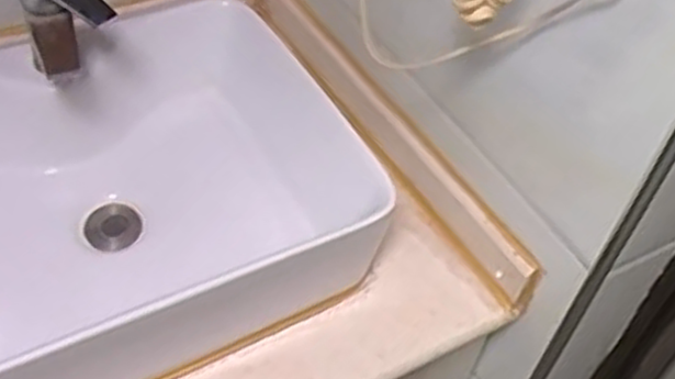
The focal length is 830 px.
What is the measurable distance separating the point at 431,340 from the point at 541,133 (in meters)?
0.24

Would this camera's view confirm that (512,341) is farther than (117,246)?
Yes

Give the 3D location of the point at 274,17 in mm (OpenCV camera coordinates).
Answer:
(-90, -248, 1182)

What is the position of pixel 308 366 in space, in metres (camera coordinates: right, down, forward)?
(-0.029, 0.169, 0.816)

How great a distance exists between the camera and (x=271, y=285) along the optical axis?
0.77 metres

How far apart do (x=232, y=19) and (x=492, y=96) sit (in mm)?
316

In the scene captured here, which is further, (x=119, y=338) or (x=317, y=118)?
(x=317, y=118)

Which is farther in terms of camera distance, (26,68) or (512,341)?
(512,341)

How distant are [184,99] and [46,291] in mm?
262

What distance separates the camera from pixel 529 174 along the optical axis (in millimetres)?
944

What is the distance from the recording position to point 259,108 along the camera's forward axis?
0.92m

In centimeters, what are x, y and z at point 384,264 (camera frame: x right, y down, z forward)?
(5.0, 7.9, 91.4)

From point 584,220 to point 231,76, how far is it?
1.391 ft

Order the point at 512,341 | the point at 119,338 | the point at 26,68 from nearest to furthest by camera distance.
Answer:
1. the point at 119,338
2. the point at 26,68
3. the point at 512,341

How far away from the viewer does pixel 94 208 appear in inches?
34.76

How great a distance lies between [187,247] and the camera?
2.816ft

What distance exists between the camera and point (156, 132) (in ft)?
3.03

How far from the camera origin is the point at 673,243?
2.742 feet

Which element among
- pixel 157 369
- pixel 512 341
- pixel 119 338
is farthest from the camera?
pixel 512 341

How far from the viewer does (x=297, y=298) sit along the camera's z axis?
32.30 inches

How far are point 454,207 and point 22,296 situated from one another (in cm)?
45.7

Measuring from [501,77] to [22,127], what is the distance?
50.4 cm

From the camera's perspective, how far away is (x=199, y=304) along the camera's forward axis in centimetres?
72.2
